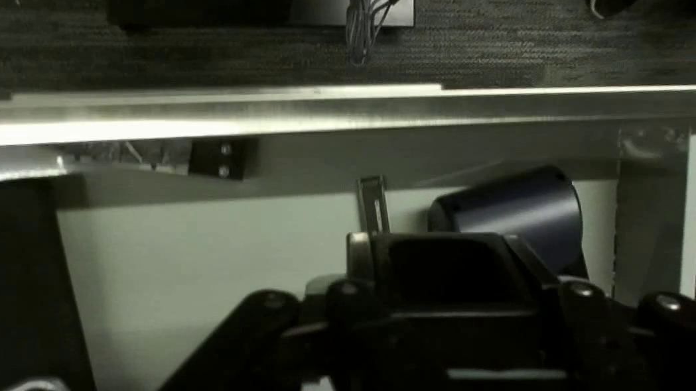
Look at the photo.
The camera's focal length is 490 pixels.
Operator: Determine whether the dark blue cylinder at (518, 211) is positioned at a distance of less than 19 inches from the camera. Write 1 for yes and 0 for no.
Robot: 1
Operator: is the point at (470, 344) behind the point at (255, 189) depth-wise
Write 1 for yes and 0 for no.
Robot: 0
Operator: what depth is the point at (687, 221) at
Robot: 11.1 inches
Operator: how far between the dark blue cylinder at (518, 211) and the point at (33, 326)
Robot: 10.5 inches
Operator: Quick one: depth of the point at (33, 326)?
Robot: 10.2 inches
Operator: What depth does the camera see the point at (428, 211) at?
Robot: 12.2 inches
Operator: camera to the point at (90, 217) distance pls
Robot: 11.0 inches
